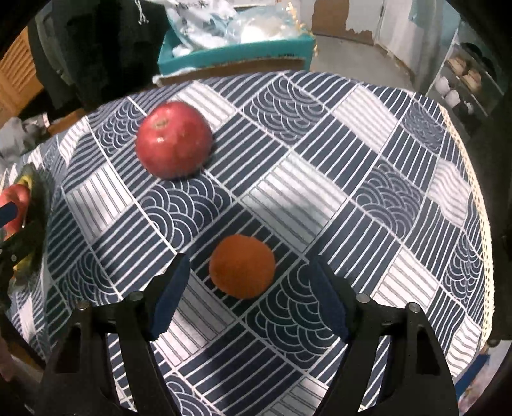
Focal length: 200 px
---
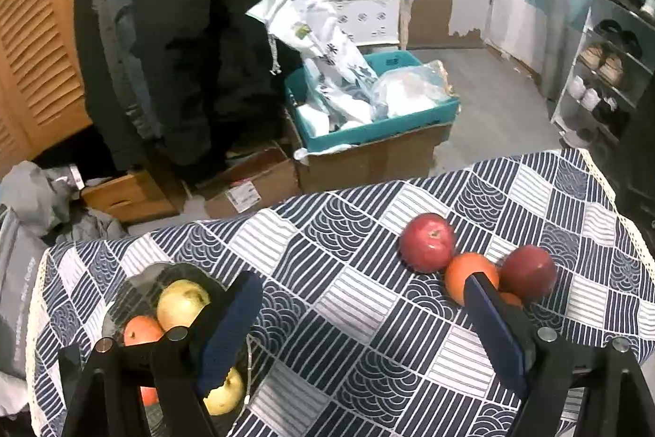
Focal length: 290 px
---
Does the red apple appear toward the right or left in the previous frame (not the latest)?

Left.

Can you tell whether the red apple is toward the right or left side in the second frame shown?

Right.

